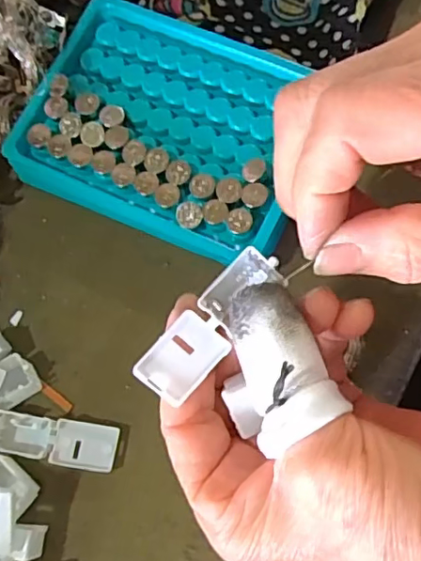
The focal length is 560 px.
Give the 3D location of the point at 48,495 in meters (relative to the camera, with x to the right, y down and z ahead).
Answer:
(-0.072, 0.095, 0.246)

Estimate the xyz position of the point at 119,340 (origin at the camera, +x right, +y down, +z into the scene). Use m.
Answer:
(-0.042, 0.028, 0.263)

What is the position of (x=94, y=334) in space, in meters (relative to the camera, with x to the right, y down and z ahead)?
(-0.054, 0.026, 0.266)

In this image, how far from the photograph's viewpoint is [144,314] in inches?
10.45

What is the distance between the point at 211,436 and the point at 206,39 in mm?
191

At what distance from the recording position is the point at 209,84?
10.83 inches

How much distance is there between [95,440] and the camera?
247mm

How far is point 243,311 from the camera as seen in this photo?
0.17m

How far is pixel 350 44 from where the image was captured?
0.886ft

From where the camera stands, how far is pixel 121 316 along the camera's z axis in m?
0.27

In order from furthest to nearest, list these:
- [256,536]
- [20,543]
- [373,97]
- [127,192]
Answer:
[127,192], [20,543], [256,536], [373,97]

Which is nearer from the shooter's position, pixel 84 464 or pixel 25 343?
pixel 84 464

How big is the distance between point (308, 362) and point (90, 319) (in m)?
0.14

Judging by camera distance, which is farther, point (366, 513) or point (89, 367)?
point (89, 367)

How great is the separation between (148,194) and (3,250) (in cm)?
8.4

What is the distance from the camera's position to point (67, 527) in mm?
242

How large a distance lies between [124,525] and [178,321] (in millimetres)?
114

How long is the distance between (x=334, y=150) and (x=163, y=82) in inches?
6.13

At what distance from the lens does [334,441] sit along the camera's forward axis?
0.487 ft

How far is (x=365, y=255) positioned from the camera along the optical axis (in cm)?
16.3

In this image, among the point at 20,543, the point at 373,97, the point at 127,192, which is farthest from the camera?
the point at 127,192

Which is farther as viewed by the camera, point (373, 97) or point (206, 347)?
point (206, 347)

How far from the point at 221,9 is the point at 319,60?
0.06 metres
